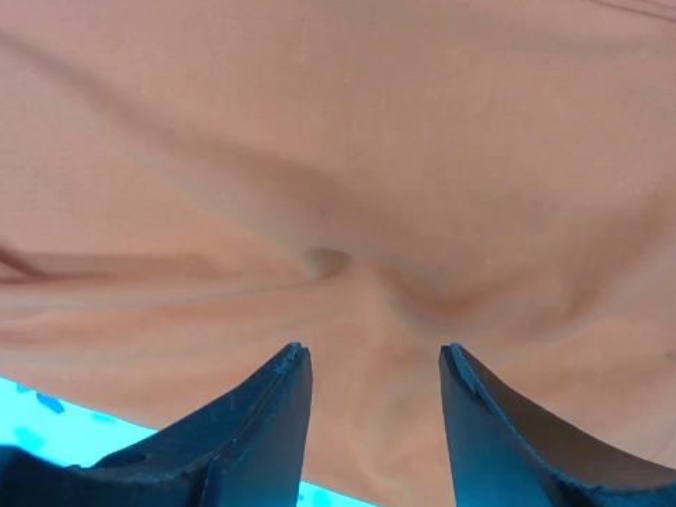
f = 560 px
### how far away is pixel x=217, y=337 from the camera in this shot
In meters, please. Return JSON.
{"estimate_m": 0.212}

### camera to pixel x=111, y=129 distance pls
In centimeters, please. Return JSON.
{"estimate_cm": 18.7}

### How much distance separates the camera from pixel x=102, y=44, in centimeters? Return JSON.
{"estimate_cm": 17.6}

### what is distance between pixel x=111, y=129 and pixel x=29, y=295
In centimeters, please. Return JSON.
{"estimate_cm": 7.5}

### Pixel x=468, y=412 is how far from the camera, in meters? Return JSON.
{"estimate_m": 0.104}

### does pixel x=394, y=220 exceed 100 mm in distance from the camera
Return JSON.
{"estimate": true}

